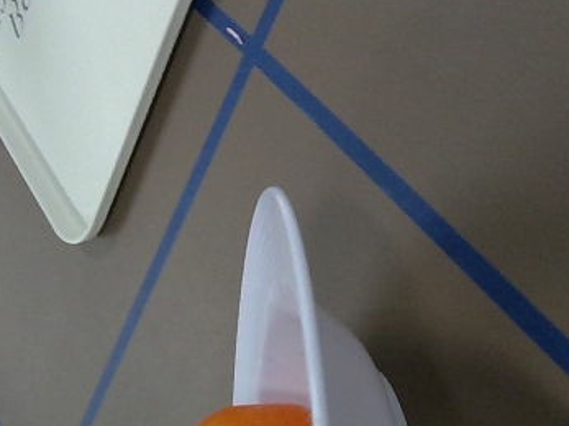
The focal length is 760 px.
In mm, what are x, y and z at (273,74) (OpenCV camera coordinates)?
(-6, -67, 362)

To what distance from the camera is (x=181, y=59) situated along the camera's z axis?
416 mm

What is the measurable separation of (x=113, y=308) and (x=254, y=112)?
17.7 centimetres

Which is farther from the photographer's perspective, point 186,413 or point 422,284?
point 186,413

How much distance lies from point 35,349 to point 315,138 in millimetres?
321

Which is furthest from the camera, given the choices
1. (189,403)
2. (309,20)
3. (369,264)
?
(189,403)

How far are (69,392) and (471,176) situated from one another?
349 mm

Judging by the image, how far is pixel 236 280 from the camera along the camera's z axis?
0.388m

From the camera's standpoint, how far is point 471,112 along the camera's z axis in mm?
285

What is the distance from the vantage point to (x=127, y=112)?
45.2cm

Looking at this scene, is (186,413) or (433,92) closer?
(433,92)

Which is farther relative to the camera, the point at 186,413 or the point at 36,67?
the point at 36,67

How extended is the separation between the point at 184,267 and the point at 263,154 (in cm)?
9.0

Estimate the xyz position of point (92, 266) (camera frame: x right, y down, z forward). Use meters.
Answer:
(-0.125, 0.035, 0.492)

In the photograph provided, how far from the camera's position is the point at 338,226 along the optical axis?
1.101 feet

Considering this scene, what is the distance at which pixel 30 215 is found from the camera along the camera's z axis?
1.832 feet

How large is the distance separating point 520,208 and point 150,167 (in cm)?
23.6

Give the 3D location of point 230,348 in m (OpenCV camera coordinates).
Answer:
(-0.028, 0.070, 0.393)

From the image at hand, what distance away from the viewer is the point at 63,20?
0.508m

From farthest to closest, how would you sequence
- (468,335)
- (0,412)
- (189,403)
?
(0,412) → (189,403) → (468,335)

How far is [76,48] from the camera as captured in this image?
49.5 cm

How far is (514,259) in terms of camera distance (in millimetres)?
274

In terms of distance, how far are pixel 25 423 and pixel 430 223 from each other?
40.4cm
